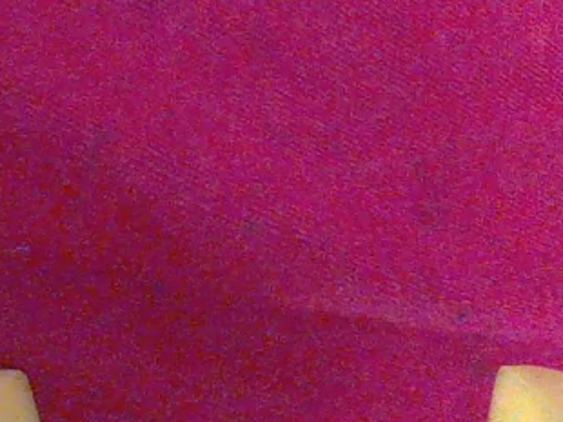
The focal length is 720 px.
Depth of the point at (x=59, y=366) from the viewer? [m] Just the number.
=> 0.091
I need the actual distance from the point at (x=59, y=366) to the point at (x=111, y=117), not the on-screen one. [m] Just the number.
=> 0.032
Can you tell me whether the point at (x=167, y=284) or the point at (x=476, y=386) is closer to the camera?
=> point at (x=167, y=284)
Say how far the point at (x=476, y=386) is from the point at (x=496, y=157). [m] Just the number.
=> 0.037
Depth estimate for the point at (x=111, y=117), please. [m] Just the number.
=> 0.085
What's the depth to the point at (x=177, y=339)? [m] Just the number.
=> 0.096
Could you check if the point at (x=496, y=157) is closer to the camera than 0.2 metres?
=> Yes.
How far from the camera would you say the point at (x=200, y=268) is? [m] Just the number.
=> 0.095
